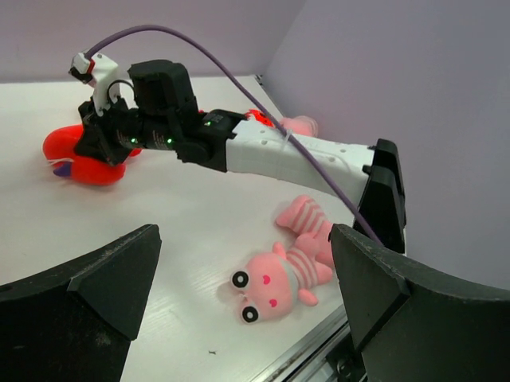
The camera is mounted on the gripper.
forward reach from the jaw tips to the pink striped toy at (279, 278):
0.148 meters
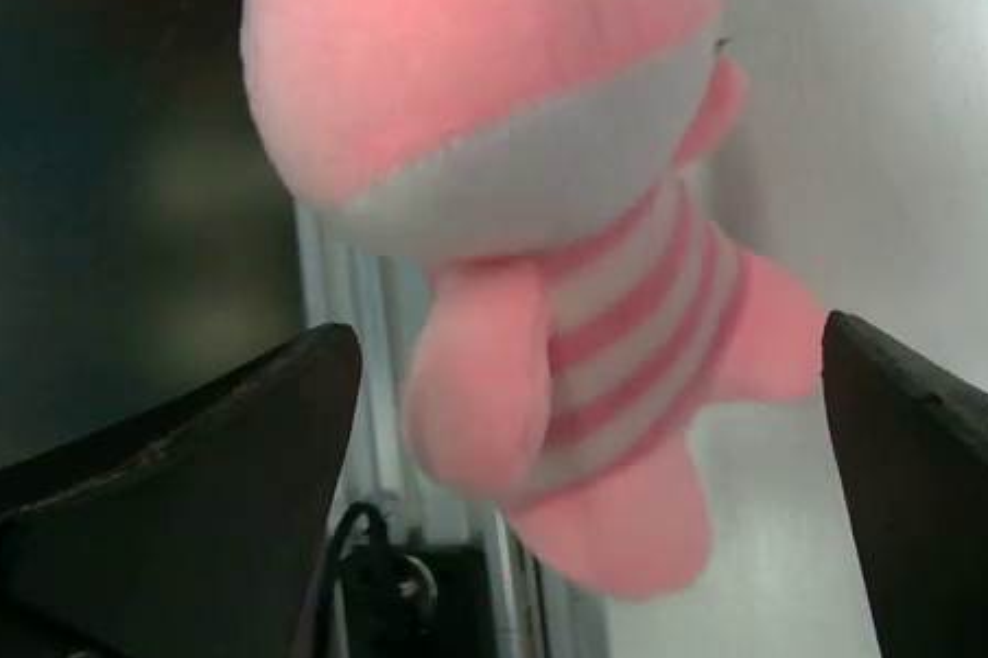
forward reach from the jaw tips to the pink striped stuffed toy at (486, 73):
0.026 meters
